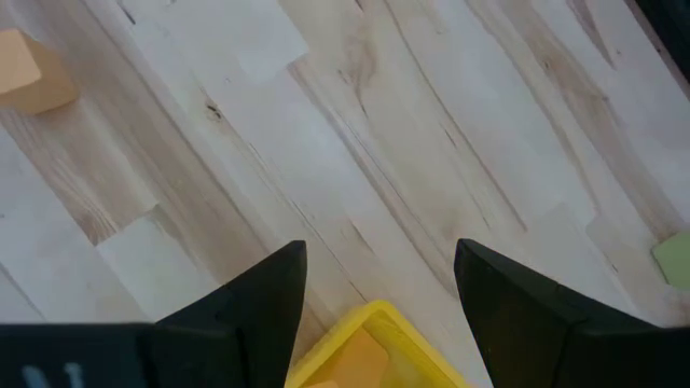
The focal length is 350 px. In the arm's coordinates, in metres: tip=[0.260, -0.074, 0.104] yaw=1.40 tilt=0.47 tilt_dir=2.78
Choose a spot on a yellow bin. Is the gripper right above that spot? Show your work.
Yellow bin: pixel (416, 350)
Spot straight below the gripper: (349, 244)
Error right in the image ≈ 0.029 m
Error up in the image ≈ -0.051 m
Image right, in the arm's axes = (cos(yaw), sin(yaw)) = (cos(1.40), sin(1.40)) = (0.170, 0.985)
Image up, in the arm's axes = (-sin(yaw), cos(yaw)) = (-0.985, 0.170)
Move = error right * image right + error up * image up = 0.029 * (0.170, 0.985) + (-0.051) * (-0.985, 0.170) = (0.055, 0.020) m
Goal = tip + move = (0.260, -0.074) + (0.055, 0.020) = (0.315, -0.054) m
Length of the move = sqrt(0.055^2 + 0.020^2) = 0.059 m
Lined up (within 0.02 m)? 0.059 >= 0.02, so no
